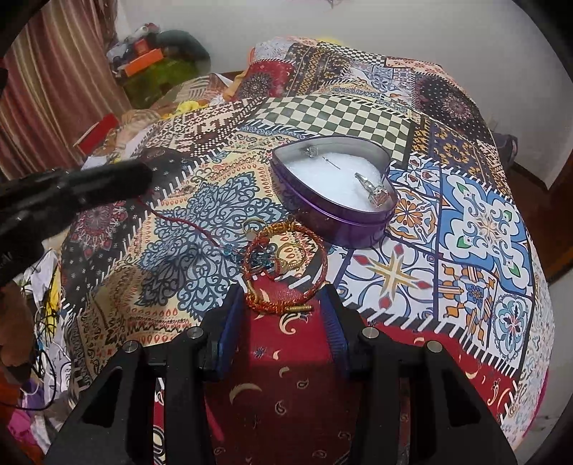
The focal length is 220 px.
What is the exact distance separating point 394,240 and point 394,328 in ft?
0.245

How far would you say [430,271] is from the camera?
0.127m

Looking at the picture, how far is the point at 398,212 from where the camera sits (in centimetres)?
16.7

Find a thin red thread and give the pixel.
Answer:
[187,222]

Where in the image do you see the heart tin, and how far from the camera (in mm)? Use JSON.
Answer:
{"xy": [333, 214], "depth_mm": 133}

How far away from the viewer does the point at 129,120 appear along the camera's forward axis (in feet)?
2.447

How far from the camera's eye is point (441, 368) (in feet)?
0.163

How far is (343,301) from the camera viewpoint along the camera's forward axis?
4.68 inches

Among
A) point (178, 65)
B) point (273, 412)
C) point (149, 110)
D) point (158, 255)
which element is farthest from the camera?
point (178, 65)

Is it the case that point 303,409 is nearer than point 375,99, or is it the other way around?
point 303,409

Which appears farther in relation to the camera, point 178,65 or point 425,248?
point 178,65

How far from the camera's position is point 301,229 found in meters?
0.156

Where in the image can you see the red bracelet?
(283, 264)

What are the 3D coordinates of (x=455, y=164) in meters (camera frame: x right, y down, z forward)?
(0.219, -0.090, 0.199)

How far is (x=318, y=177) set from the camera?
0.158 metres

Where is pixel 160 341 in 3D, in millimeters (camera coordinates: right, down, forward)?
(-67, 59, 103)

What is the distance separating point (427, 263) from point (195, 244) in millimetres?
172

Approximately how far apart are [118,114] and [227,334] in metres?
1.983

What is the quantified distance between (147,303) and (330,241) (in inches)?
5.32

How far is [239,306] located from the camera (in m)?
0.104
